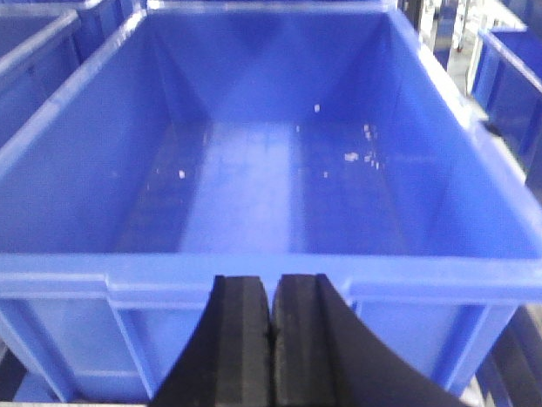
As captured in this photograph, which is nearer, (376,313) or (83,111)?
(376,313)

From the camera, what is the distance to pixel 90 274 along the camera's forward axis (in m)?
0.224

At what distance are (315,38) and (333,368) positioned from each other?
588 millimetres

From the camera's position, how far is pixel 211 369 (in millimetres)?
77

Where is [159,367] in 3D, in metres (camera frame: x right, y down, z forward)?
(-0.072, 0.107, 0.287)

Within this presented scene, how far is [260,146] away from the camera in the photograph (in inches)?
24.66

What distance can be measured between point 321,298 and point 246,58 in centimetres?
57.3

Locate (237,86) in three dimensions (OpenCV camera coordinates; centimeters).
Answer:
(-5.1, -17.6, 64.5)

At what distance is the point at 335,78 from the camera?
2.081 ft

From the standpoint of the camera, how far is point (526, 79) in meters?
0.905

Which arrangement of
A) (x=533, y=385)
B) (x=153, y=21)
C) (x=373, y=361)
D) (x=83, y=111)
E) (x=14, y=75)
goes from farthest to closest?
(x=153, y=21), (x=14, y=75), (x=83, y=111), (x=533, y=385), (x=373, y=361)

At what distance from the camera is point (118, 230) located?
47.8 cm

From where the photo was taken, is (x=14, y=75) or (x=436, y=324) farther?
(x=14, y=75)

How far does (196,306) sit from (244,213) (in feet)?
0.954

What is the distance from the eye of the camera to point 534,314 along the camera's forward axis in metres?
0.371

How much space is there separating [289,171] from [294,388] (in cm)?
51.0

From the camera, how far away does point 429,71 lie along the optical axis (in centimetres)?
41.1

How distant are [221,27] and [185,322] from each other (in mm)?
464

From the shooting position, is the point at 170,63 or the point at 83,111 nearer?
the point at 83,111

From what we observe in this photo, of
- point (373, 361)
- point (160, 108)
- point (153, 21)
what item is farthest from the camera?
point (160, 108)

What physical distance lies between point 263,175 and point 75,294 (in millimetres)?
368

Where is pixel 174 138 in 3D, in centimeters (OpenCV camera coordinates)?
(-14.5, -9.9, 64.7)

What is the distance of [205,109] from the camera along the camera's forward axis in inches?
26.27
